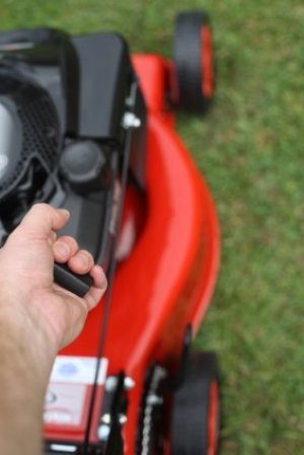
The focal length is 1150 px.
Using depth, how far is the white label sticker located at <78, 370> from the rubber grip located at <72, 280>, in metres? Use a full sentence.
The white label sticker located at <78, 370> and the rubber grip located at <72, 280> are 0.28 meters apart.
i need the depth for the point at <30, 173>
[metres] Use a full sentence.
Seen from the camera, the point at <30, 173> lies at a depth of 1.36 meters.
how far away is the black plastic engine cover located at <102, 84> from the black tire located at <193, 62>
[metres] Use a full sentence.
The distance separating the black tire located at <193, 62> and the black plastic engine cover located at <102, 84> is roughly 0.38 meters.
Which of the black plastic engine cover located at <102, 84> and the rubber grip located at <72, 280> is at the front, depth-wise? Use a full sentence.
Comparing the black plastic engine cover located at <102, 84> with the rubber grip located at <72, 280>, the nearer to the camera is the rubber grip.
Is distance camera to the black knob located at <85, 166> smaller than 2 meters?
yep
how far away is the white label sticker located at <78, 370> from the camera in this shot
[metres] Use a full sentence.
The distance between the lens and the white label sticker located at <78, 370> is 1.46 meters.
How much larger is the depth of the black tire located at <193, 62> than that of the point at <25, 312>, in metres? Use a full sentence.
The offset in depth of the black tire located at <193, 62> relative to the point at <25, 312> is 0.68 meters.
